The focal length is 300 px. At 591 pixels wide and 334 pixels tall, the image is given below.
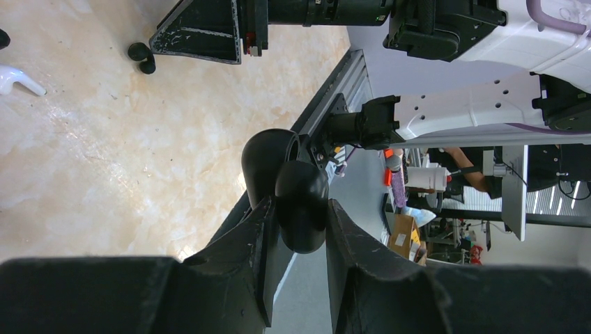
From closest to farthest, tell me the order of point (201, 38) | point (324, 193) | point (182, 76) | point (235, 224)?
1. point (324, 193)
2. point (201, 38)
3. point (182, 76)
4. point (235, 224)

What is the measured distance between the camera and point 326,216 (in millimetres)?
127

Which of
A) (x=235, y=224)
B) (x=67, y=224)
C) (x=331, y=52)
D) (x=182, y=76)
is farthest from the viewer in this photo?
(x=331, y=52)

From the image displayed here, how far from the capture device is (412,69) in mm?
786

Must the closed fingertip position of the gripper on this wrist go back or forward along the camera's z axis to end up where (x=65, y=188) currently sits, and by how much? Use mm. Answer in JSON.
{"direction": "forward", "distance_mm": 72}

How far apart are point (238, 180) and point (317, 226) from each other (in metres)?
0.272

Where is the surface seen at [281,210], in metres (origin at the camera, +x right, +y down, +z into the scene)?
(-0.008, 0.019, 0.129)

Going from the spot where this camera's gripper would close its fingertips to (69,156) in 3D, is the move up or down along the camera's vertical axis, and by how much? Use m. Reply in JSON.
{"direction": "up", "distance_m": 0.027}

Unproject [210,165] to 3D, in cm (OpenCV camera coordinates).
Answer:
(-10.3, -0.2, 34.6)

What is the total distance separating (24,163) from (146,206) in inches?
3.76

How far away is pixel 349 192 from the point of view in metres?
0.720

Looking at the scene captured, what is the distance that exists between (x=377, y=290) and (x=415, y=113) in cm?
48.2

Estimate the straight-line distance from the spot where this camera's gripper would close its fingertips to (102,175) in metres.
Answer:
0.188

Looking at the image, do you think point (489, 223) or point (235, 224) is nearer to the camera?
point (235, 224)

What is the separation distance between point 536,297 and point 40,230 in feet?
0.898

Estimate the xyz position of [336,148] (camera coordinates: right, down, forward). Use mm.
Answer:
(75, -38, 620)

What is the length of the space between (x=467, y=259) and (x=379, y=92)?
18.747ft

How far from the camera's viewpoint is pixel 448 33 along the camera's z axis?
25.1 centimetres

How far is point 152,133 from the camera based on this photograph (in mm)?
283

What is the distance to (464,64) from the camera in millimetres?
727

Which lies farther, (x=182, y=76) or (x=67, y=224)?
(x=182, y=76)

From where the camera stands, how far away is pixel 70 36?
0.223m

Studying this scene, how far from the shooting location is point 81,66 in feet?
0.754

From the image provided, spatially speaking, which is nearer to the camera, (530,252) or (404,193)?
(404,193)

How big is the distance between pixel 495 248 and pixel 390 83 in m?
4.660

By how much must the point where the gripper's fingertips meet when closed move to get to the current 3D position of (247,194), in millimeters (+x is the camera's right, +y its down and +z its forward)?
(-71, 17, 251)

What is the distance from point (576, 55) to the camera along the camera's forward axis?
28.1 centimetres
